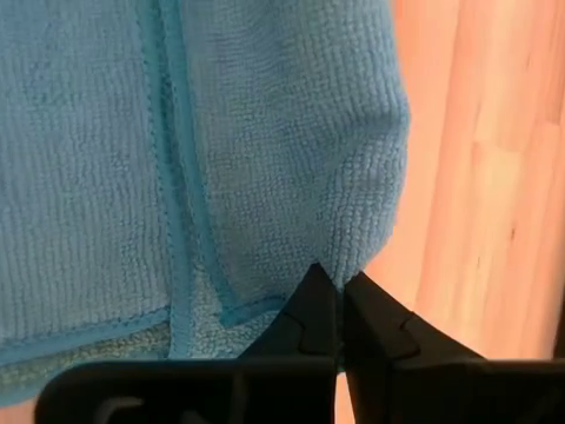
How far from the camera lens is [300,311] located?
7.5 cm

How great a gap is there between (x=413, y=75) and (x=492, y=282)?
4.68 inches

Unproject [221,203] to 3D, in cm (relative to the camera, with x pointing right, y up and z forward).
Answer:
(-1.8, 0.3, 12.0)

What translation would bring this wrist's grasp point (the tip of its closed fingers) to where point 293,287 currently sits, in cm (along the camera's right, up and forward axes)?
(-1.4, -0.2, 0.1)

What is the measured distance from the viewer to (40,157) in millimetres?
104

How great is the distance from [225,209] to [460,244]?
126 mm

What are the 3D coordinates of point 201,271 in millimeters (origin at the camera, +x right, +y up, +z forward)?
(-25, -19, 121)

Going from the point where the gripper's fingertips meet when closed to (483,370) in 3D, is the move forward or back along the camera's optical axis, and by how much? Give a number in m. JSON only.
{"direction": "back", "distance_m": 0.072}

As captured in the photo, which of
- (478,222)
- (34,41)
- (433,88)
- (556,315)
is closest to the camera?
(34,41)

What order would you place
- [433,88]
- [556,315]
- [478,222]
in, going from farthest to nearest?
[556,315], [478,222], [433,88]

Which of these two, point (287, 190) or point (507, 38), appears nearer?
point (287, 190)

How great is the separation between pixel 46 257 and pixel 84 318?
2.0cm

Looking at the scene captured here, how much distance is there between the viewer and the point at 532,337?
22.3 centimetres

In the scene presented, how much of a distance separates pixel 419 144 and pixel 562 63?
0.382 feet

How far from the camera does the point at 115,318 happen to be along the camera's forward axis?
114 mm

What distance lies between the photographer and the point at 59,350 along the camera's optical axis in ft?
0.356

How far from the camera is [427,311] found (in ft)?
0.590

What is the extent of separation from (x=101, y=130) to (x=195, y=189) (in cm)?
3.0

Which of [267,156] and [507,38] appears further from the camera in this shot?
[507,38]

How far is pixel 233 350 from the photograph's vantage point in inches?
4.75

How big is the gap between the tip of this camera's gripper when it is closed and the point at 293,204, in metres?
0.026

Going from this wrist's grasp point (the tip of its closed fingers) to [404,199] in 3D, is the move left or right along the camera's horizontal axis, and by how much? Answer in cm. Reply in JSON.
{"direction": "right", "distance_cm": 3.6}

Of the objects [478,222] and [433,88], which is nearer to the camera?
[433,88]

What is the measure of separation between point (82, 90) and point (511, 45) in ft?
0.629

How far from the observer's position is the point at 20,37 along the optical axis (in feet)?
0.329

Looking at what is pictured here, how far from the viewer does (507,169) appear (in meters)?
0.193

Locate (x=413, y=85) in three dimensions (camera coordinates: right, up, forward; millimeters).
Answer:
(56, 54, 160)
